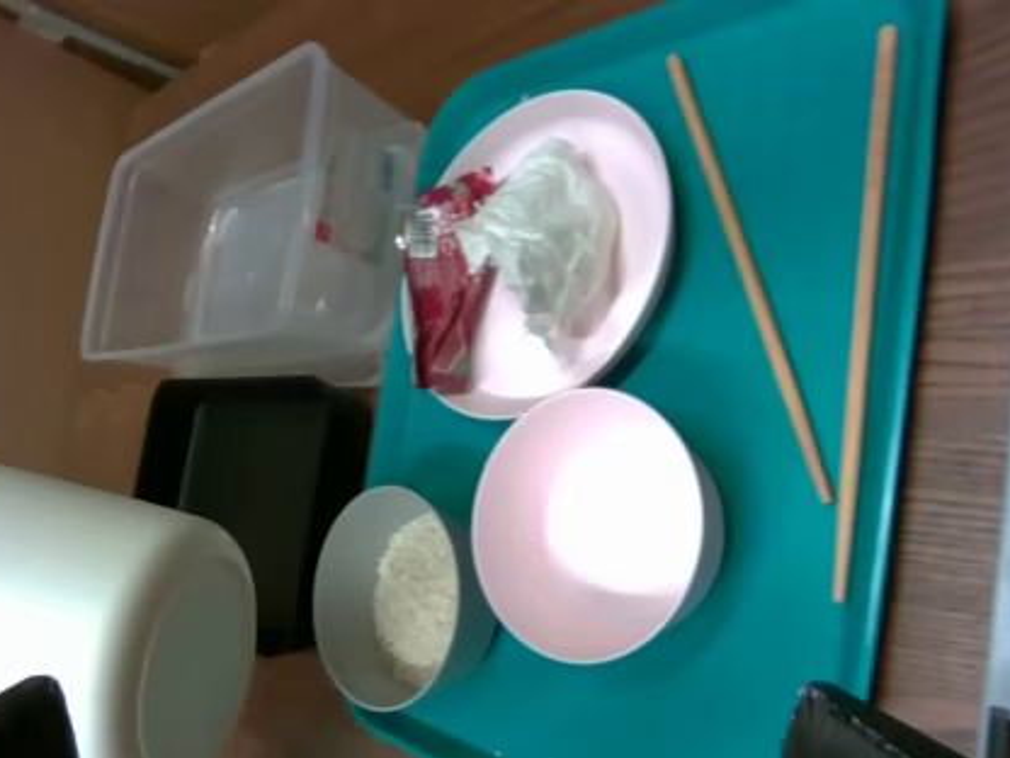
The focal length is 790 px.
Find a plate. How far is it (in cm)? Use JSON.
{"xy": [525, 372], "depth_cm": 43.7}
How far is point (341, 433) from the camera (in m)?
0.515
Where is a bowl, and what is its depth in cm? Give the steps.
Pixel: (387, 506)
Endpoints: (362, 495), (426, 694)
Apparent size = sqrt((426 - 362)^2 + (694 - 495)^2) = 209 px
Real size: about 11.7 cm
Distance from the camera = focal length * real size / apparent size = 790 * 11.7 / 209 = 44.2 cm
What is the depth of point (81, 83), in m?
0.998
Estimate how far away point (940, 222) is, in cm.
30.6
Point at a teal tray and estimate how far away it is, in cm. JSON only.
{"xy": [622, 749], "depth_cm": 36.3}
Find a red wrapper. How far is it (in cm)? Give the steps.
Pixel: (450, 287)
Endpoints: (444, 389), (454, 181)
Apparent size = sqrt((454 - 444)^2 + (389 - 181)^2) = 208 px
Real size: about 12.9 cm
Distance from the camera = focal length * real size / apparent size = 790 * 12.9 / 208 = 49.0 cm
